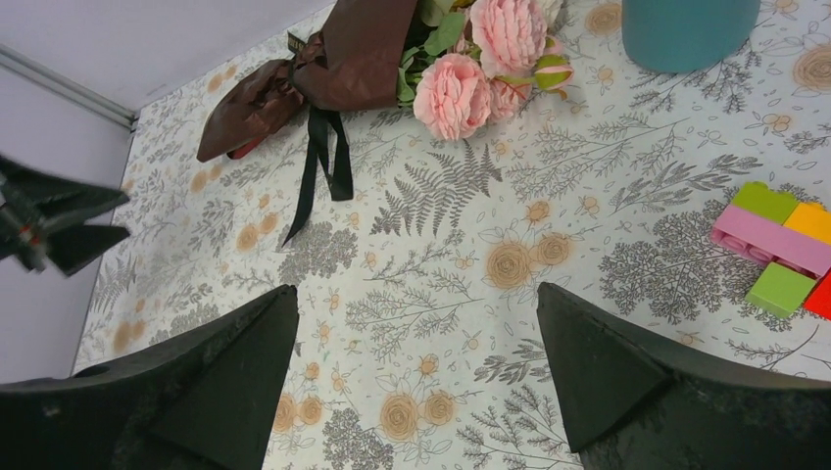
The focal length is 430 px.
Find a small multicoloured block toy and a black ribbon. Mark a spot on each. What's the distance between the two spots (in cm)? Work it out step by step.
Small multicoloured block toy: pixel (771, 227), depth ≈ 27.2 cm
Black ribbon: pixel (324, 119), depth ≈ 52.9 cm
Offset in the image plane ≈ 37.5 cm
Depth offset = 52.9 - 27.2 = 25.7 cm
Straight-line distance = sqrt(offset in the image plane^2 + depth offset^2) = sqrt(37.5^2 + 25.7^2) = 45.5 cm
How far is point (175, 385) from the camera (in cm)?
7.5
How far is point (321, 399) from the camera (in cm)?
43.6
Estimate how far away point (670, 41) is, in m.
0.33
